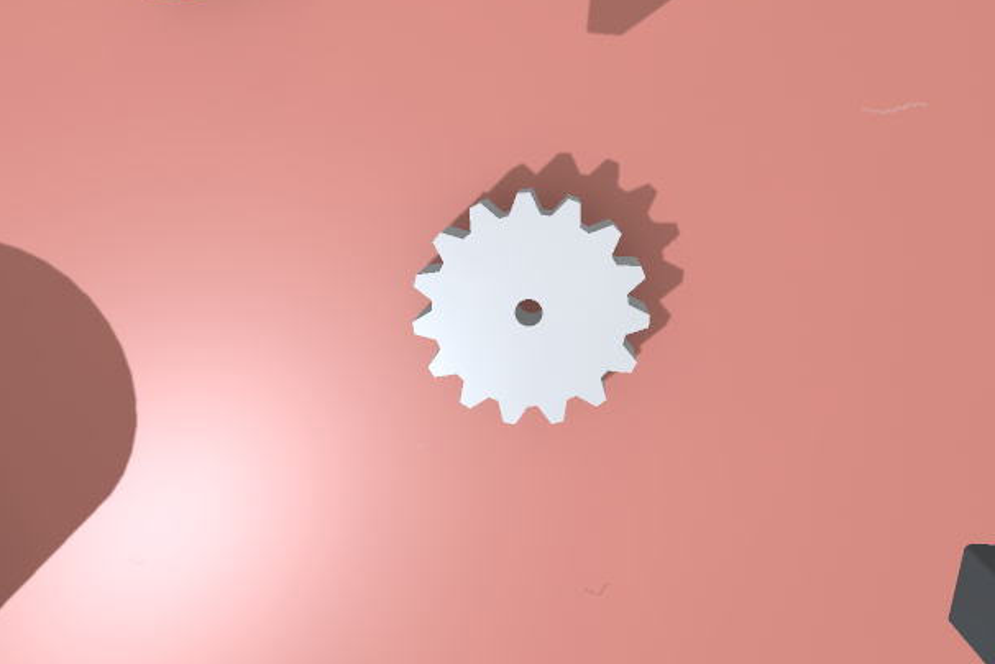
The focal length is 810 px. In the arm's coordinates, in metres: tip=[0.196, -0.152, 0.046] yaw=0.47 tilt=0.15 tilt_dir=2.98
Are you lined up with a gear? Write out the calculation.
Gear: pixel (522, 339)
Spot straight below the gripper: (519, 344)
Gap right in the picture ≈ 0.000 m
Gap up in the picture ≈ 0.001 m
Picture right, in the arm's axes = (cos(yaw), sin(yaw)) = (cos(0.47), sin(0.47)) = (0.892, 0.453)
Picture up, in the arm's axes = (-sin(yaw), cos(yaw)) = (-0.453, 0.892)
Move = gap right × picture right + gap up × picture up = 0.000 × (0.892, 0.453) + 0.001 × (-0.453, 0.892) = (0.000, 0.001) m
Goal = tip + move = (0.196, -0.152) + (0.000, 0.001) = (0.196, -0.151) m
Distance to move = √(0.000² + 0.001²) = 0.001 m
Lined up (within 0.02 m)? 0.001 < 0.02, so yes
